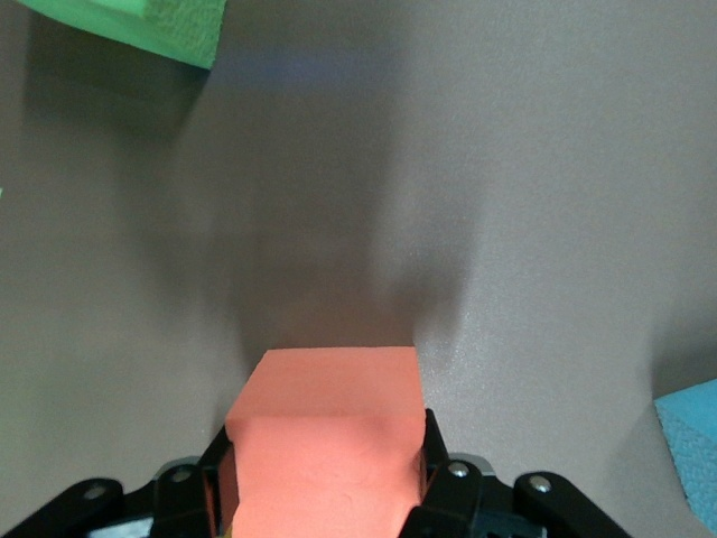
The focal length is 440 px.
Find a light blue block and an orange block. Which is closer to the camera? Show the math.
Light blue block: at (686, 411), depth ≈ 16.7 cm
Orange block: at (327, 423), depth ≈ 12.4 cm
Depths: 12.4 < 16.7
Answer: orange block
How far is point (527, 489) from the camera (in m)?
0.103
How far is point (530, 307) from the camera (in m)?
0.175
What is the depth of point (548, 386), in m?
0.181
